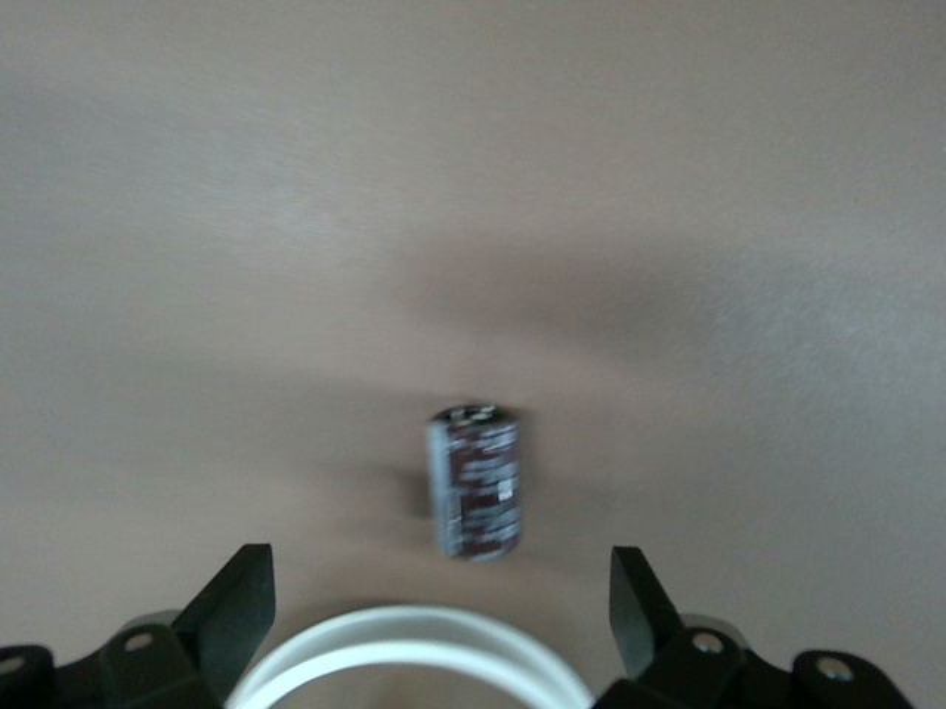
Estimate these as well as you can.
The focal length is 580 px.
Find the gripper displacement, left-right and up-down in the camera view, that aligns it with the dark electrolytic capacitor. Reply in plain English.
The end effector points straight at the dark electrolytic capacitor after shifting 9 millimeters to the right and 36 millimeters up.
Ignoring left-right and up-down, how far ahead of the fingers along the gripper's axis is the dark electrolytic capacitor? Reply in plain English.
The approach depth from the fingertips to the dark electrolytic capacitor is about 23 millimeters.
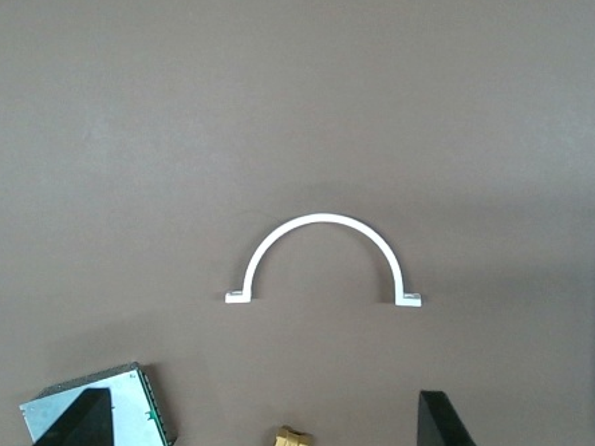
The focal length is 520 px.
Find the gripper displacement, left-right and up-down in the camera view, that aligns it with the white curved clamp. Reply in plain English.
The end effector points straight at the white curved clamp after shifting 34 millimeters to the right and 36 millimeters up.
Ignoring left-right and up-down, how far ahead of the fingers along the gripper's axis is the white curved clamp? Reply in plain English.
The approach depth from the fingertips to the white curved clamp is about 359 millimeters.
